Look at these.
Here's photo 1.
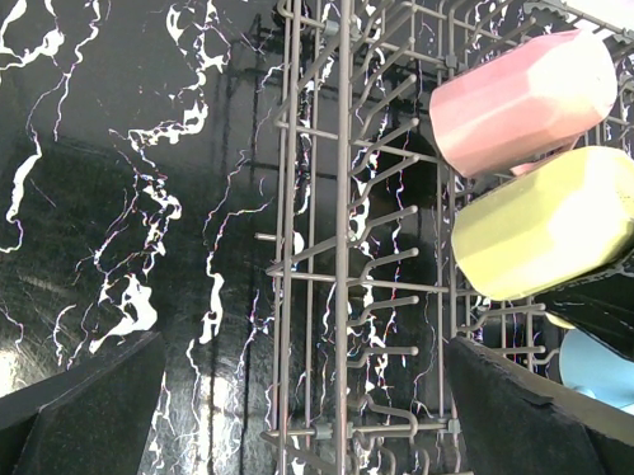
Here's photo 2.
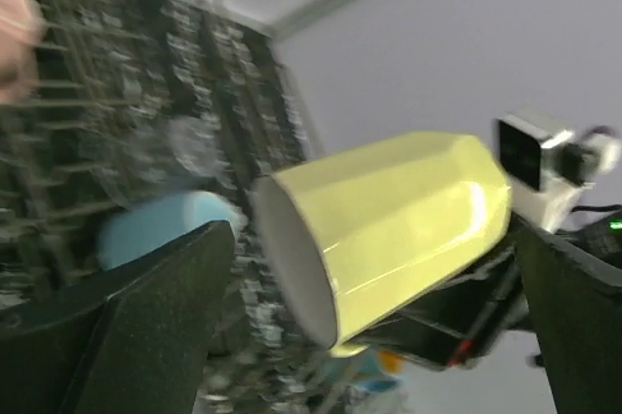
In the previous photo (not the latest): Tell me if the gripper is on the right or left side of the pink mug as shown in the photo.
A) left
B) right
A

